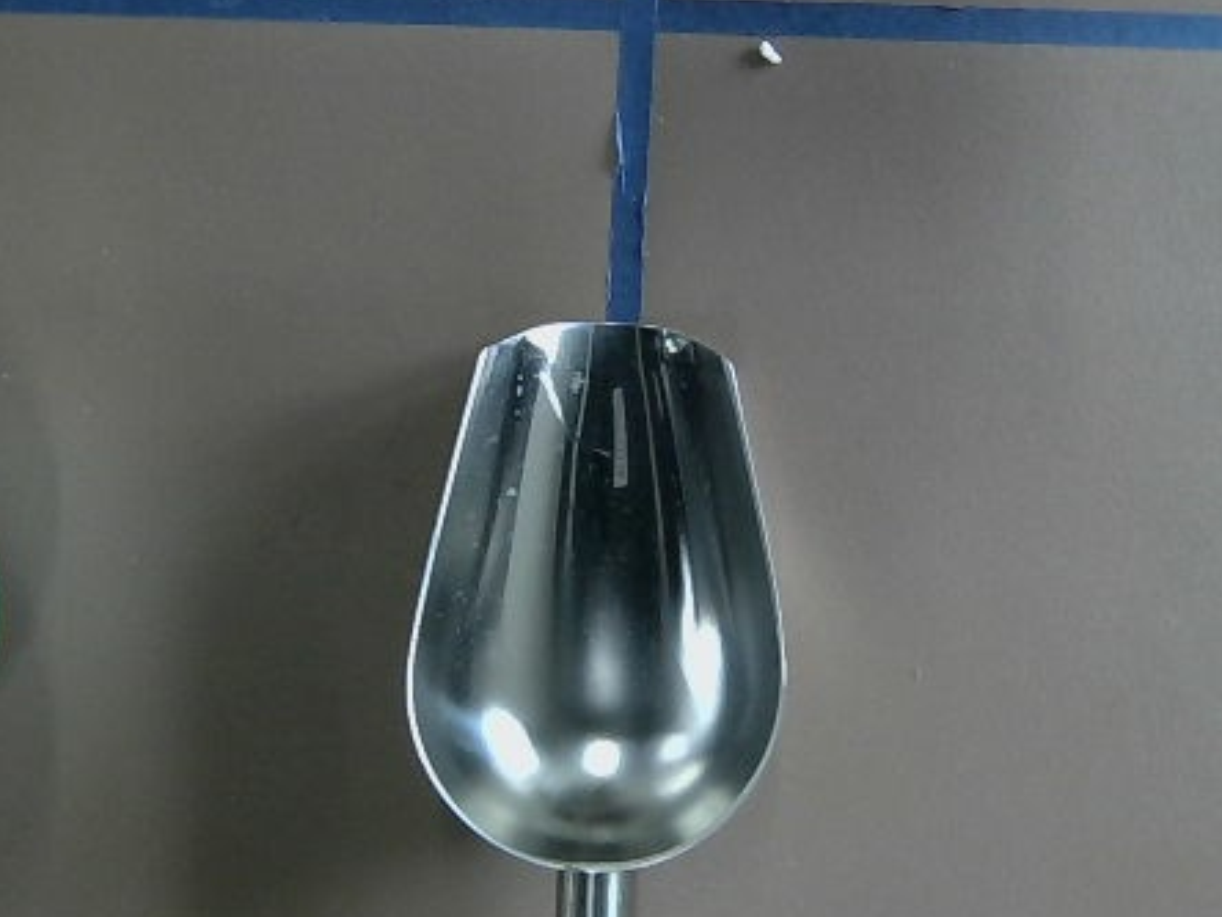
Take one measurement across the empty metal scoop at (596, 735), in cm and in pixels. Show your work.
Real size ≈ 9.4 cm
Endpoints: (409, 704), (764, 763)
Apparent size = √((764 − 409)² + (763 − 704)²) = 360 px
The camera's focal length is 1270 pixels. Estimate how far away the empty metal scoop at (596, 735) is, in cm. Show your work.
Distance = focal length × real size ÷ apparent size = 1270 × 9.4 ÷ 360 = 33.2 cm
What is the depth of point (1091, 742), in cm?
36.9
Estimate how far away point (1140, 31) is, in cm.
36.9
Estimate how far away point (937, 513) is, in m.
0.37
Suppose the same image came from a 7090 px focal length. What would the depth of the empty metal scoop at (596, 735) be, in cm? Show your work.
Distance = focal length × real size ÷ apparent size = 7090 × 9.4 ÷ 360 = 185.1 cm
